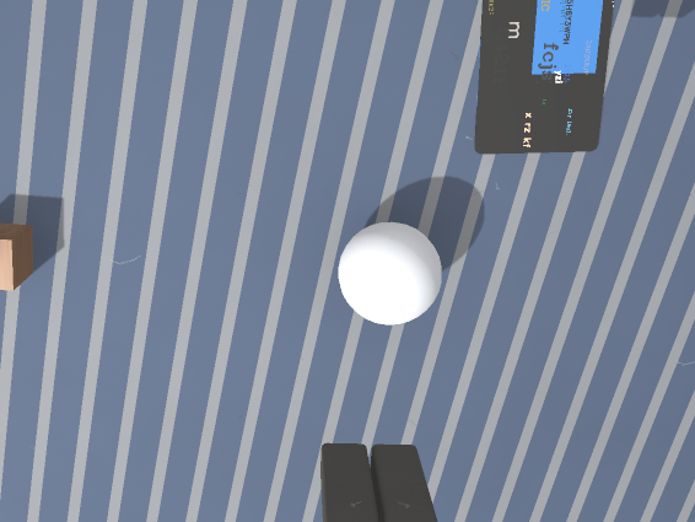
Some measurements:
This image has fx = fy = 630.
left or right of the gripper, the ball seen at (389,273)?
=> Looks like right.
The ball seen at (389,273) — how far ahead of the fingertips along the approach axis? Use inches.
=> I'd say 4.6 inches.
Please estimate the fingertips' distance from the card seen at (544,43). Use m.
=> I estimate 0.200 meters.
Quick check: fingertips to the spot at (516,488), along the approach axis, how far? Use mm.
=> 159 millimeters more.
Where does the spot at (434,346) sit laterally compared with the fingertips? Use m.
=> From here, 0.049 meters right.
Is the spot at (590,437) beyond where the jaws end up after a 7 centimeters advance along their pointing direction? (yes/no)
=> Yes
